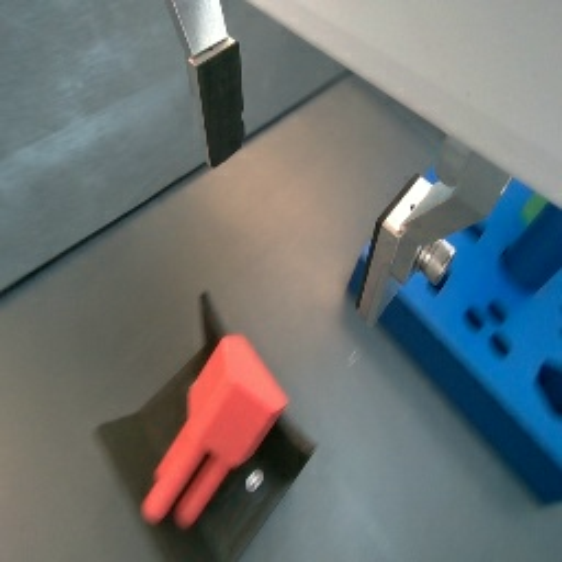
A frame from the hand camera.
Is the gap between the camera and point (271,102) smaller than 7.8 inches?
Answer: No.
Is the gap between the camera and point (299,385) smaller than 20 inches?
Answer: Yes.
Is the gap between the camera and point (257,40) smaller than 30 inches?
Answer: Yes.
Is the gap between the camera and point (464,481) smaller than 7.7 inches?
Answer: No.
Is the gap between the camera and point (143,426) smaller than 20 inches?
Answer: Yes.
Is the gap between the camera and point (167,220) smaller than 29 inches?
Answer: Yes.
